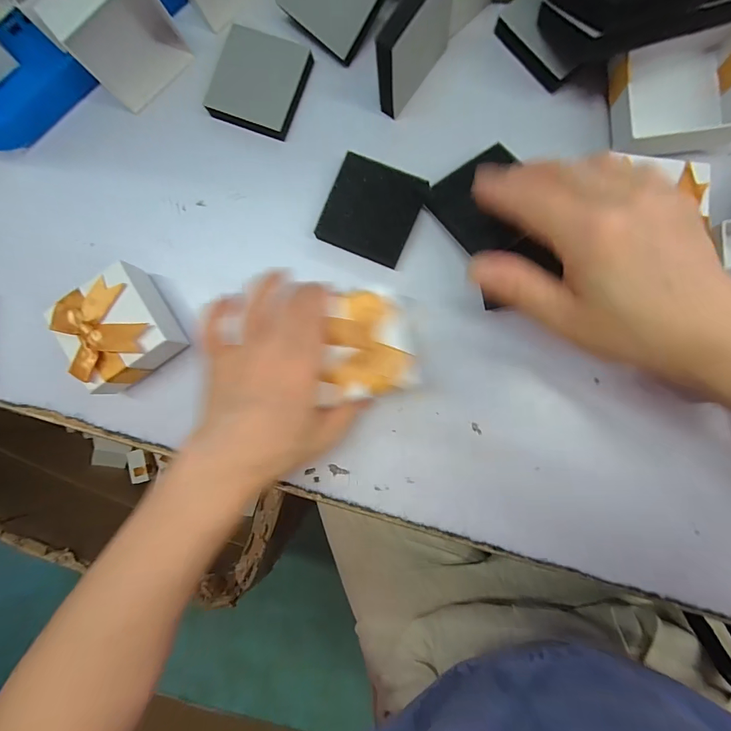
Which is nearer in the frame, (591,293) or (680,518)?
(591,293)

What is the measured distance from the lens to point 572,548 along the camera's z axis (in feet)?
0.895

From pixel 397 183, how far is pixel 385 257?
0.052m

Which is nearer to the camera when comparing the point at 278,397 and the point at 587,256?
the point at 587,256

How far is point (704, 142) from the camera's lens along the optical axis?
0.266 metres

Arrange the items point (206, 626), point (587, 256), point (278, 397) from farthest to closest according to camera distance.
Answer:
point (206, 626)
point (278, 397)
point (587, 256)

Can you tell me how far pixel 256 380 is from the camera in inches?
8.95

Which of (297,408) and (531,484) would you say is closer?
(297,408)

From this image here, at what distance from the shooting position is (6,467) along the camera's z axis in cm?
63.8

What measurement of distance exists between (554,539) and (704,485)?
10.9cm

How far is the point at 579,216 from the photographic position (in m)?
0.169

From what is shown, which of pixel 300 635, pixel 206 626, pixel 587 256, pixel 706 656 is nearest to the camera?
pixel 587 256

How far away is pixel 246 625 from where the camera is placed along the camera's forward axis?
1.060m

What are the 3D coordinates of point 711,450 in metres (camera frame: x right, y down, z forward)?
(0.237, 0.058, 0.264)

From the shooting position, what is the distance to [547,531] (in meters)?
0.275

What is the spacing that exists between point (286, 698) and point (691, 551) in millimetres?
1220

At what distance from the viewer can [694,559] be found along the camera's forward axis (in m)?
0.269

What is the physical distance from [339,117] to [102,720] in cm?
40.2

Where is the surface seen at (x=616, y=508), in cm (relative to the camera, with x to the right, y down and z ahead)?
(17.8, 10.1, 27.4)

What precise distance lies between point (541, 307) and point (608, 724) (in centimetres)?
21.7

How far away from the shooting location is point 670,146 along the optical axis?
28.4 centimetres

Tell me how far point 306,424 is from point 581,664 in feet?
0.783

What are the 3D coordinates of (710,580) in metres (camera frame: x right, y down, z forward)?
(0.239, 0.149, 0.267)
